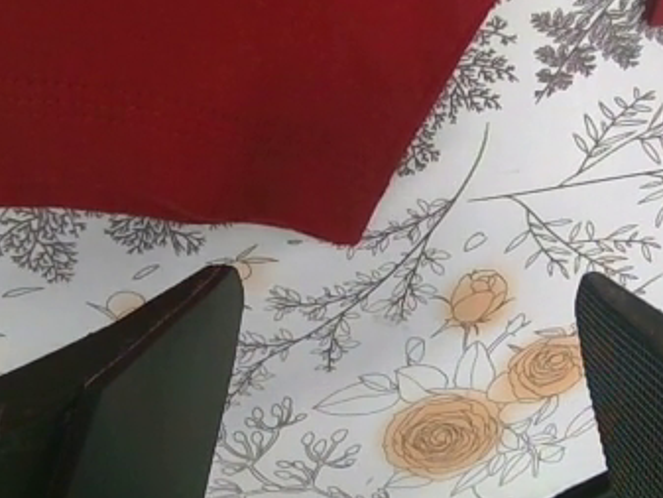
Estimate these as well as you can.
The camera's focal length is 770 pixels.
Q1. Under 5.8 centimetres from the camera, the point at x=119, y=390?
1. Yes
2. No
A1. 2.

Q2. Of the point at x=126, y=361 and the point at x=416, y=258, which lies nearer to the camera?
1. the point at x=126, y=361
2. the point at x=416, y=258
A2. 1.

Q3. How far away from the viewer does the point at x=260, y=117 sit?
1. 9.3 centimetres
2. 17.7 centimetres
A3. 2.

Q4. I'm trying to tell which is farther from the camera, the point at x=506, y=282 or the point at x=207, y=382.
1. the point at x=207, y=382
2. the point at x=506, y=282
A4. 2.

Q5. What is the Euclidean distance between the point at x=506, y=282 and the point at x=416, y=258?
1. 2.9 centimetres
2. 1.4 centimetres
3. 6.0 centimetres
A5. 1.

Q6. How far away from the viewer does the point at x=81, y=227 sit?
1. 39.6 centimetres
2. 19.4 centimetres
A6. 2.

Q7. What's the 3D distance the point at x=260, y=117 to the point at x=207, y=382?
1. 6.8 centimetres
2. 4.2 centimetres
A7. 1.

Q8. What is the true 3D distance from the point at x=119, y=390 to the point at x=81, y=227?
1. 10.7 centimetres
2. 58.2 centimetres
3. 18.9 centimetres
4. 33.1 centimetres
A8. 1.

